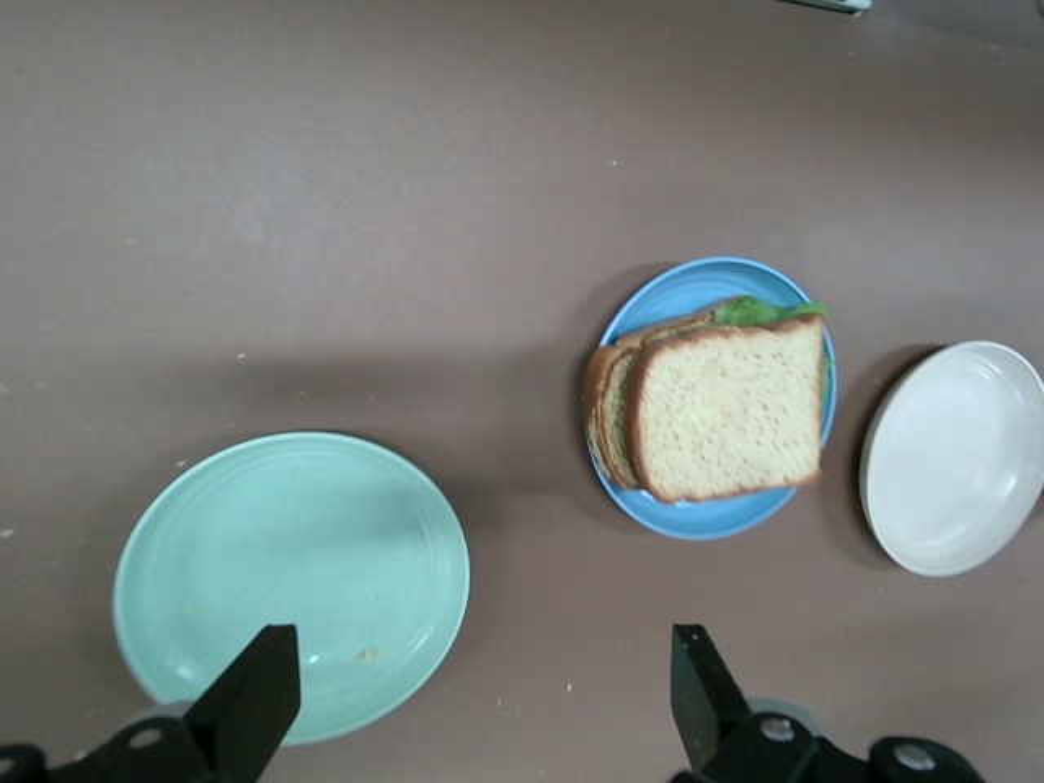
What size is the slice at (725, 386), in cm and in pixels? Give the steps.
Physical size ≈ 10.9 cm
Opposite edges: (718, 327), (739, 494)
Size in pixels = √((739 - 718)² + (494 - 327)²) = 168 px
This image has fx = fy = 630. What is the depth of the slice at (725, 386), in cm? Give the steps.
Depth = focal length × physical size / size in pixels = 630 × 10.9 / 168 = 40.9 cm
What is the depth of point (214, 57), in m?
0.339
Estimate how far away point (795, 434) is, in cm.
41.5
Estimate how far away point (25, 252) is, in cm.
32.9
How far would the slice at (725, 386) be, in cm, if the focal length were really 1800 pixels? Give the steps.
Depth = focal length × physical size / size in pixels = 1800 × 10.9 / 168 = 116.8 cm
